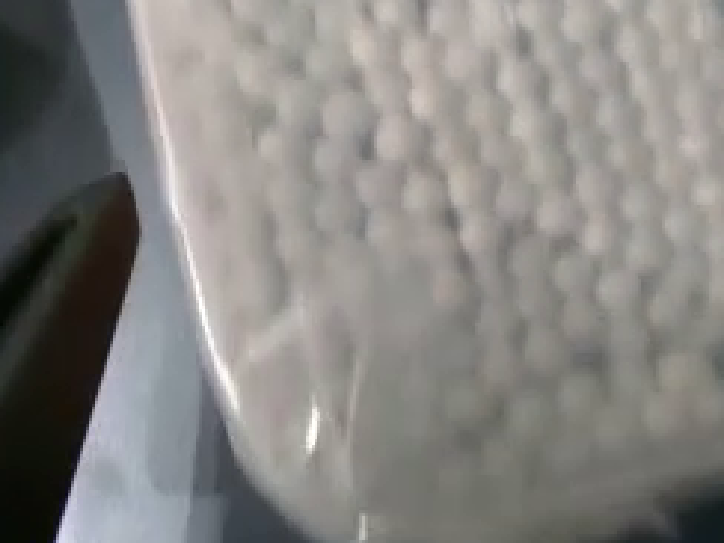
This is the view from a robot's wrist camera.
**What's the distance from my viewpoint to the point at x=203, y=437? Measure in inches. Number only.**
6.4

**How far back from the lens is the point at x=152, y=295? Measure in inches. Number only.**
6.5

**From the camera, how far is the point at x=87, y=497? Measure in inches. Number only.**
6.3

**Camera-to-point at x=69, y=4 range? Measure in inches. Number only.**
7.0

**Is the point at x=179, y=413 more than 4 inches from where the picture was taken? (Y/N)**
Y.

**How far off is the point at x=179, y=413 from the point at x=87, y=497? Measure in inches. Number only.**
0.7

